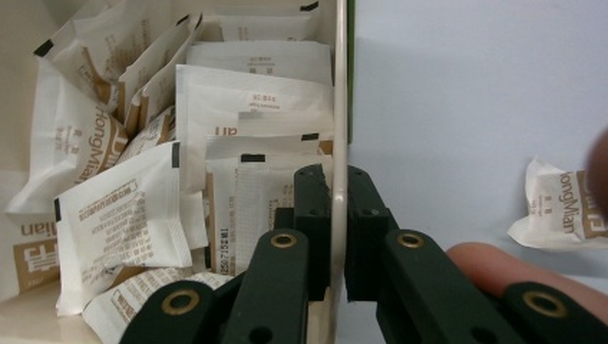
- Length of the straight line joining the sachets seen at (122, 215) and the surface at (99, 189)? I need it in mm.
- Approximately 20 mm.
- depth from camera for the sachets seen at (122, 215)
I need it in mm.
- Approximately 107 mm.
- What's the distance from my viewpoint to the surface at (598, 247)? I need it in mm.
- Approximately 131 mm.
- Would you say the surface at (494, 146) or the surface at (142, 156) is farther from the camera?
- The surface at (494, 146).
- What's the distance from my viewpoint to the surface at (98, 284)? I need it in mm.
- Approximately 108 mm.
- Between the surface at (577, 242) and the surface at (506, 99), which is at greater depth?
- The surface at (506, 99).
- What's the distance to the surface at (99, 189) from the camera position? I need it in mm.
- Approximately 118 mm.
